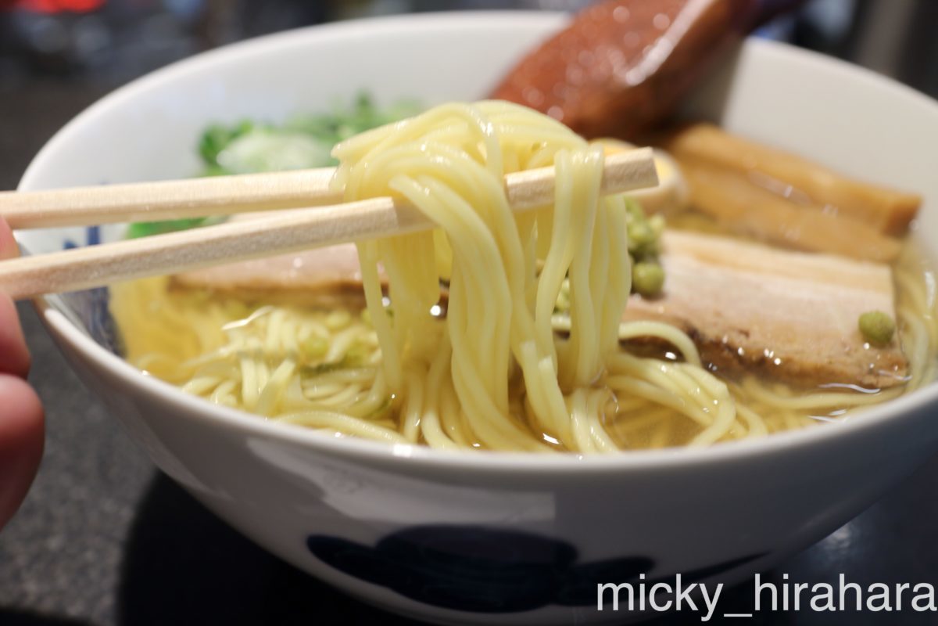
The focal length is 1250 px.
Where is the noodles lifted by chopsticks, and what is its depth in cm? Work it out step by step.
Position in the image: (506, 288)
Opposite edges: (405, 122), (605, 448)
Size in pixels = √((605 - 405)² + (448 - 122)²) = 382 px
Physical size ≈ 6.3 cm
Distance from the camera = focal length · physical size / size in pixels = 1250 · 6.3 / 382 = 20.6 cm
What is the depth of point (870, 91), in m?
0.280
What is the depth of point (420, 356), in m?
0.217
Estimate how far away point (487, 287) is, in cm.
20.0
